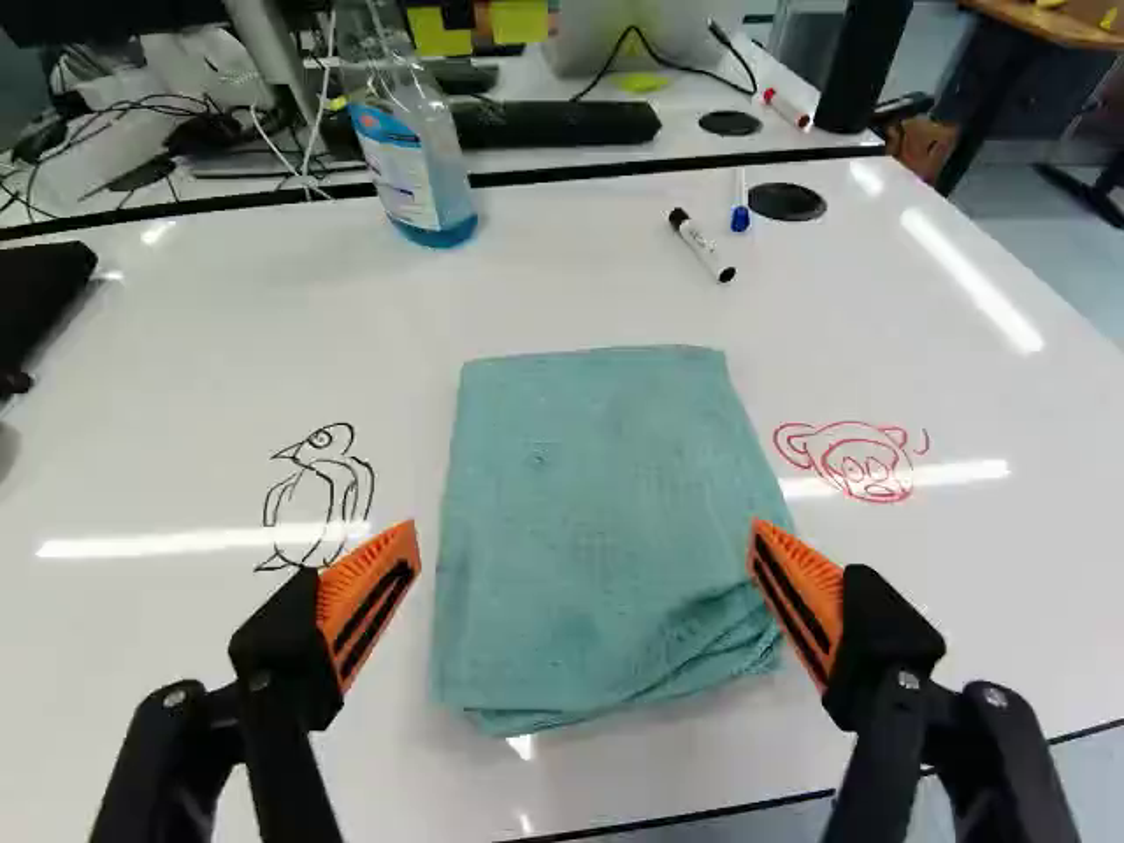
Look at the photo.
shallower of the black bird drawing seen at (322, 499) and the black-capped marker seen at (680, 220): the black bird drawing
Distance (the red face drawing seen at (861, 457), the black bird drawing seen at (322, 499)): 358 mm
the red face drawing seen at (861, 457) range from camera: 280 mm
